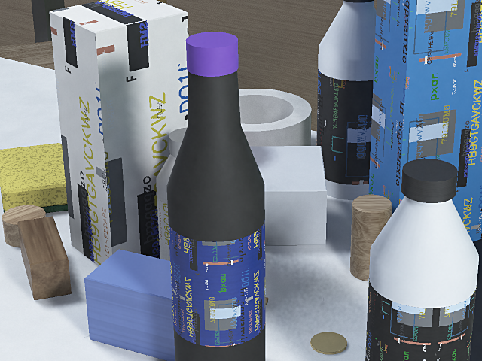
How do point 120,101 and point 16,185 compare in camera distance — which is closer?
point 120,101

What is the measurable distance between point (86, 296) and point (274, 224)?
0.620 ft

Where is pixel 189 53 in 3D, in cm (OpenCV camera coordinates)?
(-2.9, -7.2, 60.6)

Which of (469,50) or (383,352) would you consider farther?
(469,50)

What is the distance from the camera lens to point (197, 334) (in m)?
0.665

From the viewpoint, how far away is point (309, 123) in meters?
0.999

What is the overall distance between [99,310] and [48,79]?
557 millimetres

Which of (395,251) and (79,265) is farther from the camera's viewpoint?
(79,265)

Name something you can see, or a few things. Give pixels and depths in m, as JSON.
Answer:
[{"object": "box", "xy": [293, 194], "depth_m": 0.844}, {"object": "block", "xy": [44, 258], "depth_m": 0.787}]

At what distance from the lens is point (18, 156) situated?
38.21 inches

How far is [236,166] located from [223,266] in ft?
0.206

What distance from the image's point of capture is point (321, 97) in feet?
3.007

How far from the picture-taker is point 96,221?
32.19 inches

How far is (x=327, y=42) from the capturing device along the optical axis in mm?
898

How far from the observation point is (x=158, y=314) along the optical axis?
70.6 cm

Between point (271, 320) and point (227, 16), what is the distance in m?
3.386

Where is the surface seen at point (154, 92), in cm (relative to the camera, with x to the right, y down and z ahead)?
(-6.4, -6.5, 78.3)

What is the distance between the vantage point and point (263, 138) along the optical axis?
96.2 centimetres
